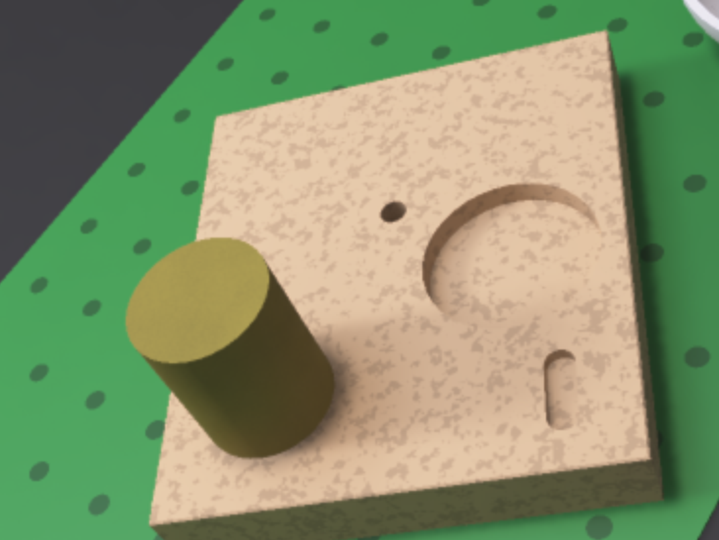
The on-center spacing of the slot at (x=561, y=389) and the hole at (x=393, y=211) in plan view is 76 mm.
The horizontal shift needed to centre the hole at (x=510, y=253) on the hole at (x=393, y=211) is 38 mm.
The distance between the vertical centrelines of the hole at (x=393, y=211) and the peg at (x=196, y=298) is 61 mm.
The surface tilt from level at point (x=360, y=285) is 0 deg.
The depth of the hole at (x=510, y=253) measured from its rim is 7 mm.
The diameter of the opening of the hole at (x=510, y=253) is 46 mm.
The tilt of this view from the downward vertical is 44 deg.
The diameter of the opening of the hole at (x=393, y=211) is 7 mm.
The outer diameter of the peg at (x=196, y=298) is 34 mm.
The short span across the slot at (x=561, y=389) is 8 mm.
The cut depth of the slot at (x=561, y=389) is 3 mm.
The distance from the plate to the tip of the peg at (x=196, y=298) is 41 mm.
